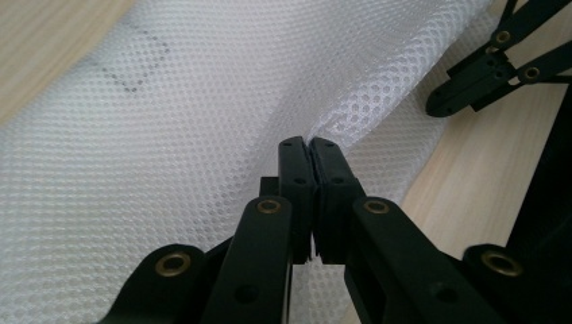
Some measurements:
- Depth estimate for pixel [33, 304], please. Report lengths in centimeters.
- 13.9 centimeters
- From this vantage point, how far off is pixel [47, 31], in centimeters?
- 17.5 centimeters
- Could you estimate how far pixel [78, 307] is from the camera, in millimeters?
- 140 millimeters
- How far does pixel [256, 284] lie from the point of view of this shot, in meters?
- 0.051 meters
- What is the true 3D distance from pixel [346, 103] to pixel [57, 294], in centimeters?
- 16.1 centimeters
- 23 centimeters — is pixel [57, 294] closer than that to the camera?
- Yes
